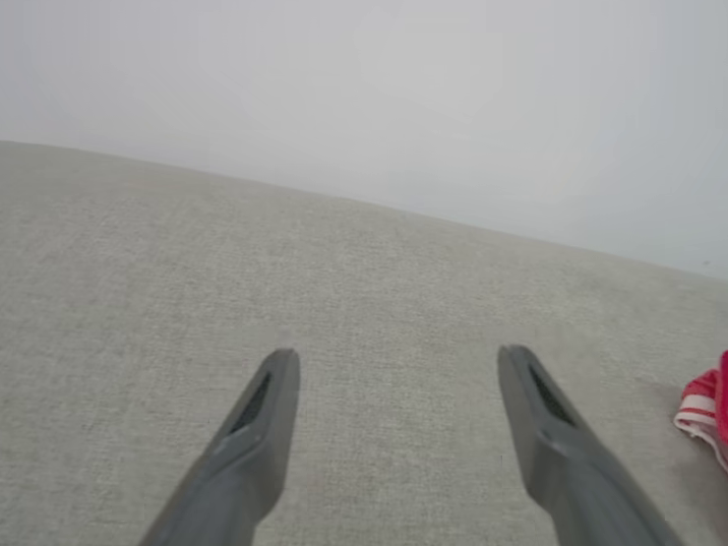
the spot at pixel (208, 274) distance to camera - 30.6cm.
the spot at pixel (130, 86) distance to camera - 55.9cm.
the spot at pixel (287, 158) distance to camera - 60.6cm.
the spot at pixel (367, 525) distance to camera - 19.2cm.
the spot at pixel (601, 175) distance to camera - 63.4cm.
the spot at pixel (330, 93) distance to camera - 56.9cm.
